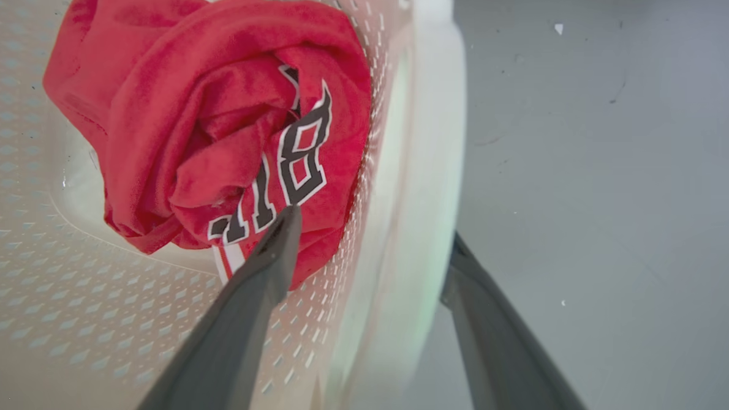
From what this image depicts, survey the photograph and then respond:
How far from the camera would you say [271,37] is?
0.464ft

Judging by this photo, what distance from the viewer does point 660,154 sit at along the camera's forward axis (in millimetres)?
226

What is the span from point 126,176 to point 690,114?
0.375 m

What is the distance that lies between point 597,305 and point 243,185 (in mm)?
284

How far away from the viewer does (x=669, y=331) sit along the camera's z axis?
24.8 centimetres

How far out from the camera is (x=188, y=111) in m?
0.143

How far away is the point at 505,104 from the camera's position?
22.7 centimetres

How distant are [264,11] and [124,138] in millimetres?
94

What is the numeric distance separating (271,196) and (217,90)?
0.058 metres

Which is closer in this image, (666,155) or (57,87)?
(57,87)

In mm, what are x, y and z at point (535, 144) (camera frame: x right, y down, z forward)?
(128, -46, 231)

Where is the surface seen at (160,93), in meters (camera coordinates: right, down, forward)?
(-0.098, -0.054, 0.139)

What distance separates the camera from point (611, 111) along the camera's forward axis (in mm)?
223

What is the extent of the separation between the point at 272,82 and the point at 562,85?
0.675ft

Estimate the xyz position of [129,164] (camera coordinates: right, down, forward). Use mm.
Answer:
(-120, -21, 149)

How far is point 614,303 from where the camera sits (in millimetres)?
247

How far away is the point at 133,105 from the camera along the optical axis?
0.461 feet

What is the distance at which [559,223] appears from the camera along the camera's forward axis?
0.240 metres

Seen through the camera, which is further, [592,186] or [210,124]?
[592,186]

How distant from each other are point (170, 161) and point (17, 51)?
19.9 cm

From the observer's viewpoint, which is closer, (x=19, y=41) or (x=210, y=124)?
(x=210, y=124)
